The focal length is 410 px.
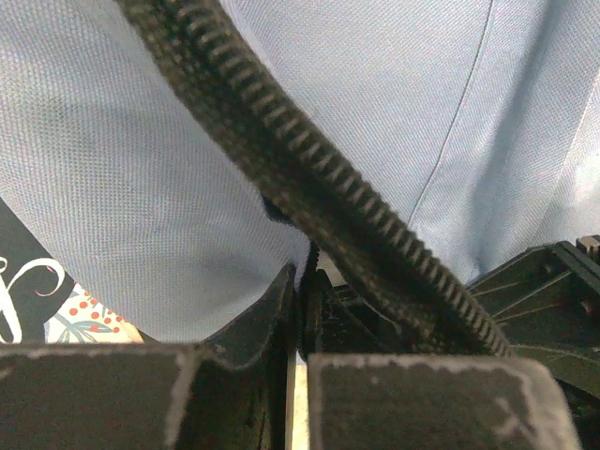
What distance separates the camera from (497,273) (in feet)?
0.62

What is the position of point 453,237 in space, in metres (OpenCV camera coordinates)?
(0.078, 0.006, 0.200)

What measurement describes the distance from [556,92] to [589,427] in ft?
0.46

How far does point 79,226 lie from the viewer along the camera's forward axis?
13.1cm

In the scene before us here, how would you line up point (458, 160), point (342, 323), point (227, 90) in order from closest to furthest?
point (227, 90), point (342, 323), point (458, 160)

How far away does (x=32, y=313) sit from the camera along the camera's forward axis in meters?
0.14

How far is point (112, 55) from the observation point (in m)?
0.11

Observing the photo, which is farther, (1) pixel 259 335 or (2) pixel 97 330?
(2) pixel 97 330

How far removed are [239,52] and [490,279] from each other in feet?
0.55

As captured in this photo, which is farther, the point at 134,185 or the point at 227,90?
the point at 134,185

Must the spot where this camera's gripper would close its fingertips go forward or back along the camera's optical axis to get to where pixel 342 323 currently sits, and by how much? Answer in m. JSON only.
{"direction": "back", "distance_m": 0.058}

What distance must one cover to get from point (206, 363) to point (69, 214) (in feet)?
0.36

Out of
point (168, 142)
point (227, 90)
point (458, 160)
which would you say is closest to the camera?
point (227, 90)

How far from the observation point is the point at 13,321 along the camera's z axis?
0.467 feet

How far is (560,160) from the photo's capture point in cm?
17.5

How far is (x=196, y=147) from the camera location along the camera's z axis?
0.413ft

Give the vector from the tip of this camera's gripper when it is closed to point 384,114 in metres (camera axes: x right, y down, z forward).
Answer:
(0.030, -0.061, 0.005)

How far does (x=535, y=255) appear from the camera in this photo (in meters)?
0.18

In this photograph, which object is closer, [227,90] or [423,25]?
[227,90]

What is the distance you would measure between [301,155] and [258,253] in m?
0.08

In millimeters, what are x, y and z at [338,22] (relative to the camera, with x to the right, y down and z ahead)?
(13, -67, 134)

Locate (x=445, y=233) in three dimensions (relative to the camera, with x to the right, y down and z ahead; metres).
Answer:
(0.073, 0.004, 0.197)

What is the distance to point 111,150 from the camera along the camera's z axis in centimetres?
12.3

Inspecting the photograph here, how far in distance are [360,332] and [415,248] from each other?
0.02 meters

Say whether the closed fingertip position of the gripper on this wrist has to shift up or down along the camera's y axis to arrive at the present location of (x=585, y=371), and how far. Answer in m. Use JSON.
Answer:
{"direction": "down", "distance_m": 0.034}

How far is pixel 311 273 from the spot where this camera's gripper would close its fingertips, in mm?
16

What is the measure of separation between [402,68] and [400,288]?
0.317 ft
